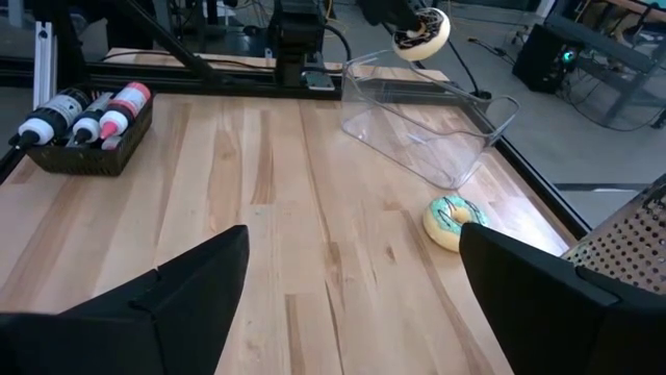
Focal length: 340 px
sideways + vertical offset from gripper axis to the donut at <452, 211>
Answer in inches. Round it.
right: 6, down: 5
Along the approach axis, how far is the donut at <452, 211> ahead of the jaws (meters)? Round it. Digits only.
0.30
